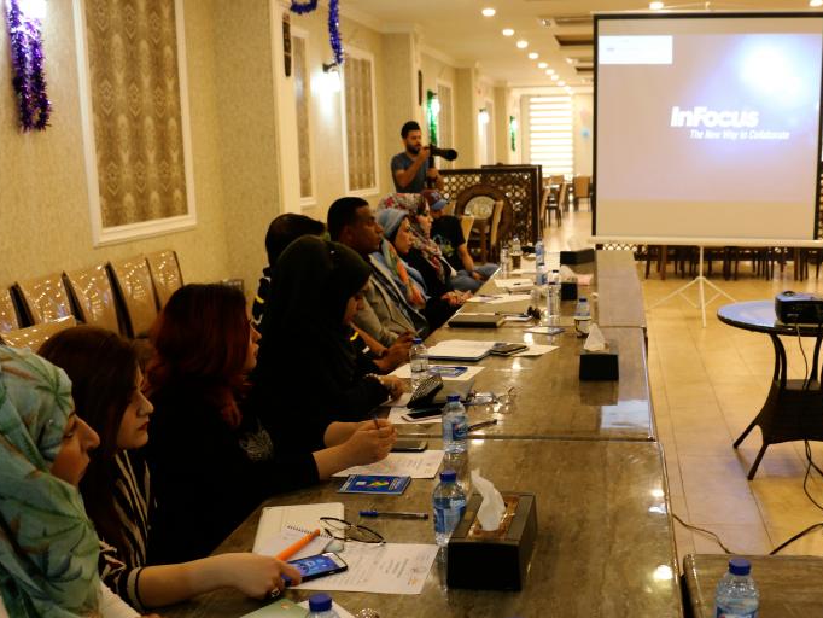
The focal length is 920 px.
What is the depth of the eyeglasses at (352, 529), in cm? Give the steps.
Opposite edges: (324, 523), (386, 541)
Actual size ≈ 12.9 cm
Apparent size = √((386 − 324)² + (541 − 523)²) = 65 px
Distance from the camera = focal length × actual size ÷ apparent size = 920 × 12.9 ÷ 65 = 182.6 cm
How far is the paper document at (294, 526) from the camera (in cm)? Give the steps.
Opposite edges: (253, 541), (342, 535)
Actual size ≈ 18.5 cm
Apparent size = √((342 − 253)² + (541 − 535)²) = 89 px
Distance from the camera = focal length × actual size ÷ apparent size = 920 × 18.5 ÷ 89 = 191.2 cm
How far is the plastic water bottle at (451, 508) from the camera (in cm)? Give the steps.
Opposite edges: (445, 470), (445, 545)
Actual size ≈ 14.5 cm
Apparent size = 545 − 470 = 75 px
Distance from the camera = focal length × actual size ÷ apparent size = 920 × 14.5 ÷ 75 = 177.9 cm
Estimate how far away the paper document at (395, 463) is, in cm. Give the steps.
Opposite edges: (337, 474), (437, 473)
Actual size ≈ 24.4 cm
Apparent size = √((437 − 337)² + (474 − 473)²) = 100 px
Distance from the camera = focal length × actual size ÷ apparent size = 920 × 24.4 ÷ 100 = 224.5 cm
